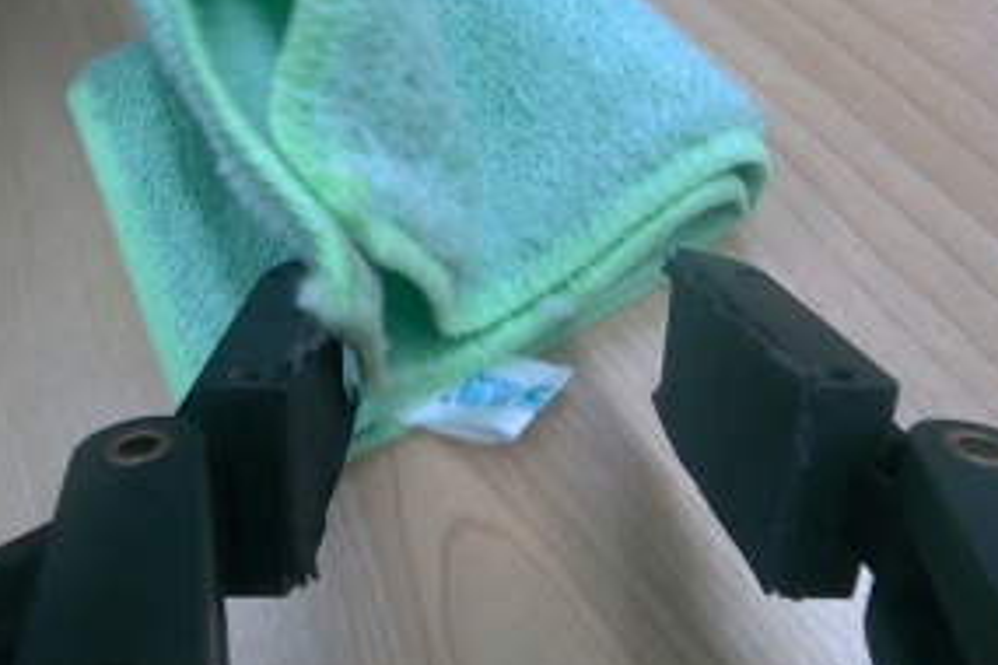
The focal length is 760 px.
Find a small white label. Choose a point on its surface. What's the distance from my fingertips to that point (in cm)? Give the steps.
Where the fingertips would meet: pixel (500, 309), depth ≈ 11.2 cm
Small white label: pixel (491, 404), depth ≈ 13.9 cm
Ahead = object depth − fingertip depth = 13.9 − 11.2 = 2.7 cm
Right of the fingertips ≈ 0.1 cm
Down from the fingertips ≈ 1.9 cm
Distance = √(ahead² + right² + down²) = √(2.7² + 0.1² + 1.9²) = 3.3 cm
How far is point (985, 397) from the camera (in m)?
0.126
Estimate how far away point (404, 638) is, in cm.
12.7
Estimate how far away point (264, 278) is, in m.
0.094
